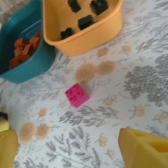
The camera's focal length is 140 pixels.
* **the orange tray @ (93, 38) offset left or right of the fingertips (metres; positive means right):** 0.051
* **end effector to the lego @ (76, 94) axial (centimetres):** 13.6
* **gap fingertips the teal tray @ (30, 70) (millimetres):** 238
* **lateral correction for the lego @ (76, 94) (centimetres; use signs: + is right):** 1.8
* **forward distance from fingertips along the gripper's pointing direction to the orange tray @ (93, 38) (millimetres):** 198
